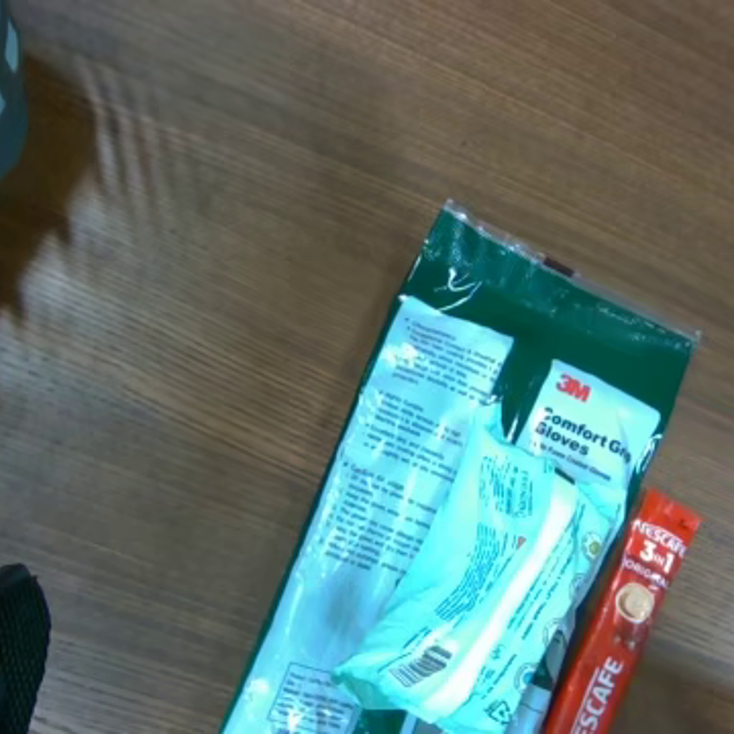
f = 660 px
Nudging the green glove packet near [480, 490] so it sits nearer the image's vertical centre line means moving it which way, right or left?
left
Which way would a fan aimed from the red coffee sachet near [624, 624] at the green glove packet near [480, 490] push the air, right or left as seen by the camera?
left
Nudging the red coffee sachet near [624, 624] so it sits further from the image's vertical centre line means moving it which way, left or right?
right
